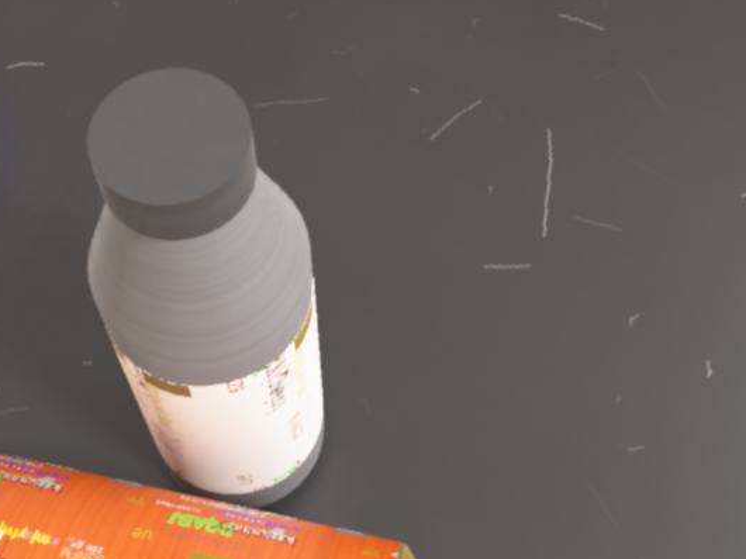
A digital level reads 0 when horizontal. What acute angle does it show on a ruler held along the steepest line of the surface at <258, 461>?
90 deg
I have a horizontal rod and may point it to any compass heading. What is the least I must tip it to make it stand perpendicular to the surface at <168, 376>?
0 deg
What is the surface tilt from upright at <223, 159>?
90 deg
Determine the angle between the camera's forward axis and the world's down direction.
27 deg
